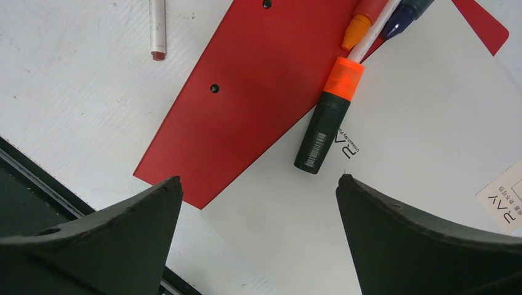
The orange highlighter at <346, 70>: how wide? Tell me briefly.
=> 2.6 centimeters or so.
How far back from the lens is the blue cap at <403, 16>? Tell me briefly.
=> 22.5 centimeters or so.
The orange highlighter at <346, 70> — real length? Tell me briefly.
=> Around 10.5 centimeters long.
